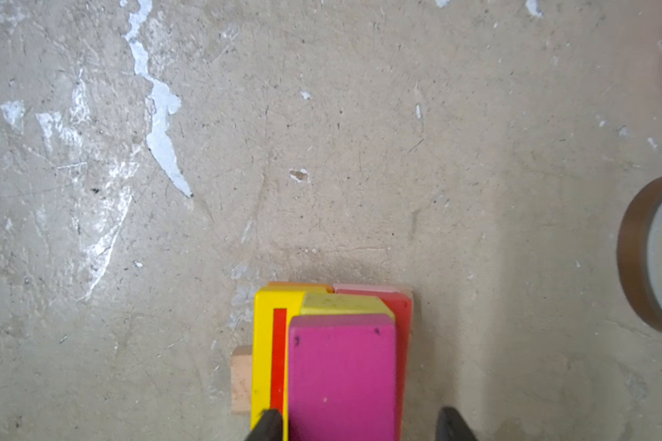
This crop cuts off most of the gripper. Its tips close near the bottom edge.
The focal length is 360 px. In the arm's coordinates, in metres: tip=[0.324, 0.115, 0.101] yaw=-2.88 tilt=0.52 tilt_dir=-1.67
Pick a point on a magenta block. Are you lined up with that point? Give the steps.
Magenta block: at (343, 346)
Going straight down, the gripper lands at: (353, 432)
Offset right in the picture ≈ -0.003 m
Offset up in the picture ≈ 0.021 m
Picture right, in the arm's axes = (cos(yaw), sin(yaw)) = (cos(-2.88), sin(-2.88)) = (-0.966, -0.259)
Picture up, in the arm's axes = (-sin(yaw), cos(yaw)) = (0.259, -0.966)
Move = offset right × picture right + offset up × picture up = -0.003 × (-0.966, -0.259) + 0.021 × (0.259, -0.966) = (0.008, -0.020) m
Goal = tip + move = (0.324, 0.115) + (0.008, -0.020) = (0.332, 0.095) m
Distance to move = √(0.008² + (-0.020)²) = 0.022 m
Lined up (within 0.02 m)? 0.022 ≥ 0.02, so no
